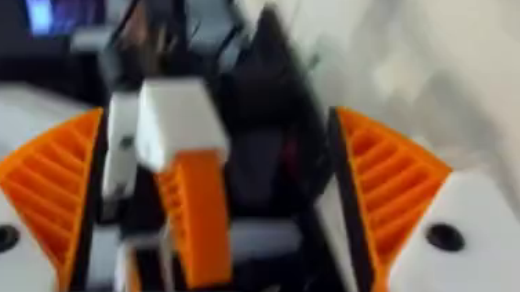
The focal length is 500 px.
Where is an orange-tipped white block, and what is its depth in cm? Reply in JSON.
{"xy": [174, 126], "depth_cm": 23.7}
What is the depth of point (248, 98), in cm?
45.6
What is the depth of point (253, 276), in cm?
157.4
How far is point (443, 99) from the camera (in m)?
0.297
